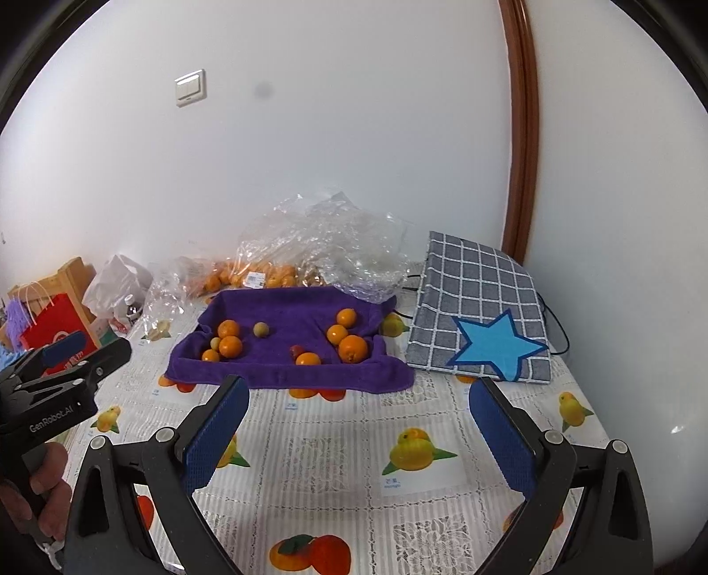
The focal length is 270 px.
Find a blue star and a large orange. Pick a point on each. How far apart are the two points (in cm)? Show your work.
Blue star: pixel (495, 344), depth ≈ 38.9 cm
Large orange: pixel (352, 348), depth ≈ 38.5 cm
Difference in the image plane ≈ 22.4 cm
Depth difference = 38.9 - 38.5 = 0.4 cm
Total distance = √(difference in the image plane² + depth difference²) = √(22.4² + 0.4²) = 22.4 cm
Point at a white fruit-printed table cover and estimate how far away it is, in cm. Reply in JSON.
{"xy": [321, 478], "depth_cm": 25.8}
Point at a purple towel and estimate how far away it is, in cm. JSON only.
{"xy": [298, 316], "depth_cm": 50.6}
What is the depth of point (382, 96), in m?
0.481
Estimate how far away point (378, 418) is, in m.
0.327
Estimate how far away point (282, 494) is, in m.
0.238
